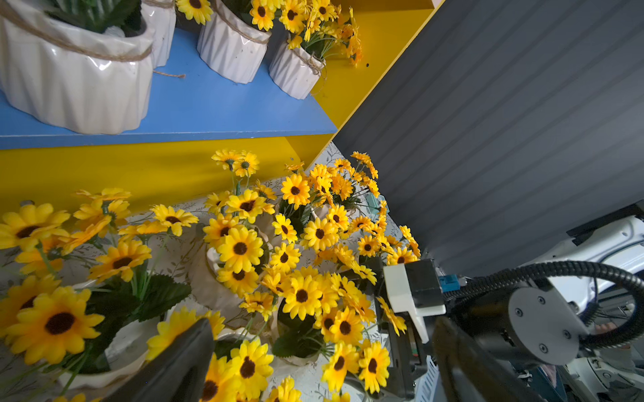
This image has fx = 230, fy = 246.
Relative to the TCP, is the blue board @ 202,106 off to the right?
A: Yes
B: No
B
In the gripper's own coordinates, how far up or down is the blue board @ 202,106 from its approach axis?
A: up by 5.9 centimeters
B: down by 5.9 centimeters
A
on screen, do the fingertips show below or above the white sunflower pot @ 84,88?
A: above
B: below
B
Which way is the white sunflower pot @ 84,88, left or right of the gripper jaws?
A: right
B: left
B
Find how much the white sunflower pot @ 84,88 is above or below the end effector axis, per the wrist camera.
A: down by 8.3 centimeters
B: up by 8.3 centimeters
B
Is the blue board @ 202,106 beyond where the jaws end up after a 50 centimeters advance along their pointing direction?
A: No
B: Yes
A
